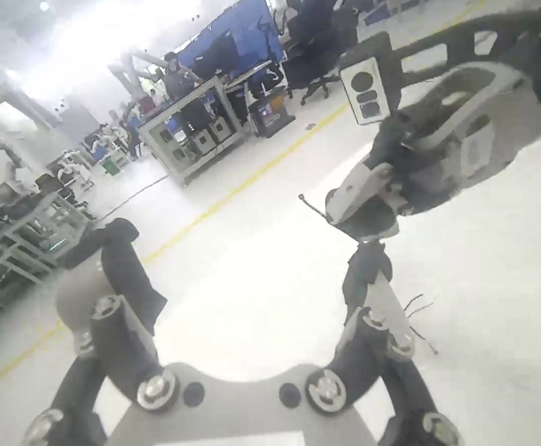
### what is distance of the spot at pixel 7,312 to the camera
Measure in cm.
258.9 centimetres

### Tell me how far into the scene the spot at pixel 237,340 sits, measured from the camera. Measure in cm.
41.0 centimetres

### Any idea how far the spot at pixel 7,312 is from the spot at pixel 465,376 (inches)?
181.2 inches

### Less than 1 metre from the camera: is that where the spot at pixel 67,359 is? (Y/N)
N

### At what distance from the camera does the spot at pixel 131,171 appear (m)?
5.185 metres

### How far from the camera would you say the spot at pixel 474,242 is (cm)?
39.2 centimetres

